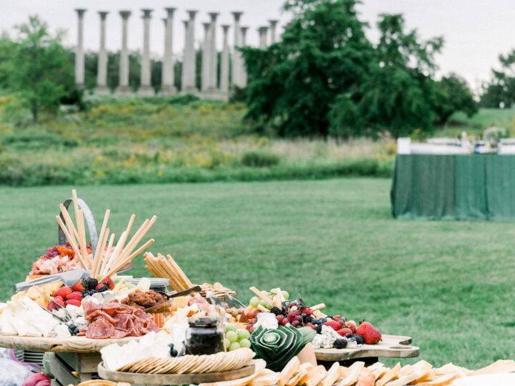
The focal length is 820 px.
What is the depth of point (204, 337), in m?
2.543
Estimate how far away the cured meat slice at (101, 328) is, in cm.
315.0
